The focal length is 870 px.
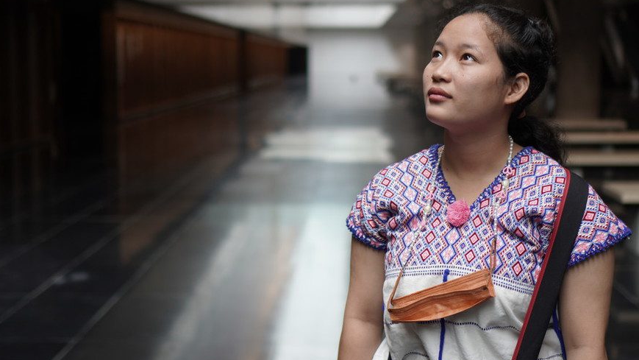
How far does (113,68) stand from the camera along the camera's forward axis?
19.8m

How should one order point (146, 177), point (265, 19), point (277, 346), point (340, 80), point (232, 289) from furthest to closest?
point (340, 80) > point (265, 19) > point (146, 177) > point (232, 289) > point (277, 346)

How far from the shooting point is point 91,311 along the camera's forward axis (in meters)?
5.18

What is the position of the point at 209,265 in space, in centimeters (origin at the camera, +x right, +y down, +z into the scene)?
(-81, 62, 637)

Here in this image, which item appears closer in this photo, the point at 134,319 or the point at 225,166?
the point at 134,319

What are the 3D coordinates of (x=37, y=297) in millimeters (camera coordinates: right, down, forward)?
(-1788, 745, 5495)

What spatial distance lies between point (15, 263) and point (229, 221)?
2.17m

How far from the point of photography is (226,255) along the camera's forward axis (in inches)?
264

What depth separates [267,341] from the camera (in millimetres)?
4614

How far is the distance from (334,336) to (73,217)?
433 cm

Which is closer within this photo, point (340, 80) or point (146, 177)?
point (146, 177)

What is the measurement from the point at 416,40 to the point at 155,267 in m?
46.2

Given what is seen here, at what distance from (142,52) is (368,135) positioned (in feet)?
24.5

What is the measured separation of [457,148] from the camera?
1653 millimetres

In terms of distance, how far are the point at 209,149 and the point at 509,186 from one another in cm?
1312

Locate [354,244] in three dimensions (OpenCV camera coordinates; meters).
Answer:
(0.07, 0.13, 1.72)

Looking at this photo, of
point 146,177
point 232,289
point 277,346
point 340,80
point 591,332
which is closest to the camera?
point 591,332

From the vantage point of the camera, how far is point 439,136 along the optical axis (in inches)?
633

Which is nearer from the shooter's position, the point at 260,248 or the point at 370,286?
the point at 370,286

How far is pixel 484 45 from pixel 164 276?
473cm

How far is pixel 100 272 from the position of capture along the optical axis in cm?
612

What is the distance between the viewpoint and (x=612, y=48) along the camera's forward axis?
36029 mm

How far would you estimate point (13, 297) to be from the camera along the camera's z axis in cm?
551
